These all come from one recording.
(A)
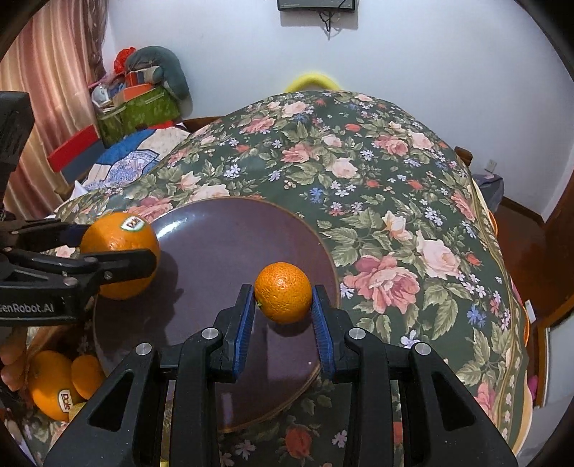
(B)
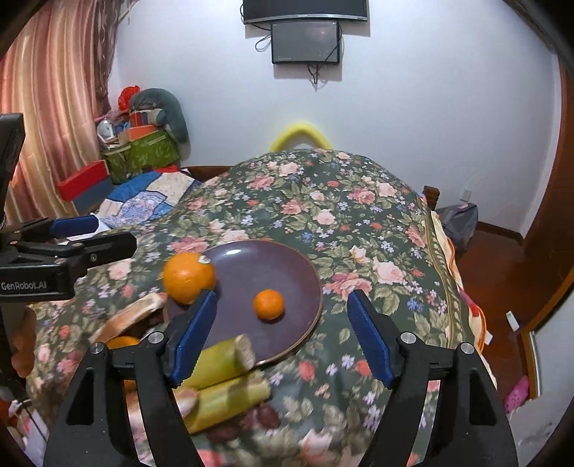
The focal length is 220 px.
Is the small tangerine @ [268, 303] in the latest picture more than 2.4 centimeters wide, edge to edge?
Yes.

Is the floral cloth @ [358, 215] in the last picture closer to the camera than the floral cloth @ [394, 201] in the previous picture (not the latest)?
No.

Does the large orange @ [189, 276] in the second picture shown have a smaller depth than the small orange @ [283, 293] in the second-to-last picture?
No.

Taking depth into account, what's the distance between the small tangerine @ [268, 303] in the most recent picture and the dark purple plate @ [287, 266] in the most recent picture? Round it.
8 centimeters.

